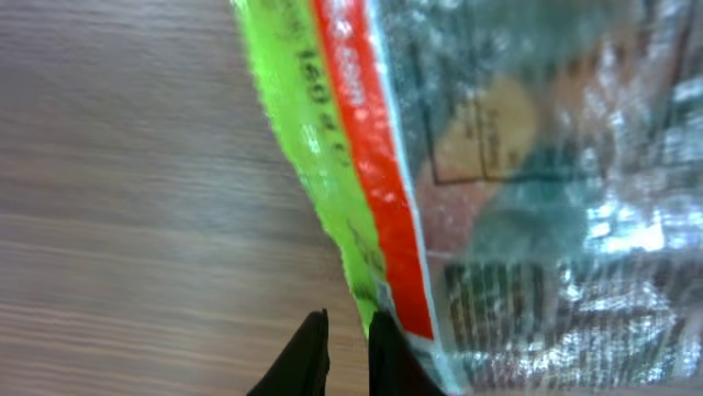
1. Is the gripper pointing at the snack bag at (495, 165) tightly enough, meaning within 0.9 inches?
no
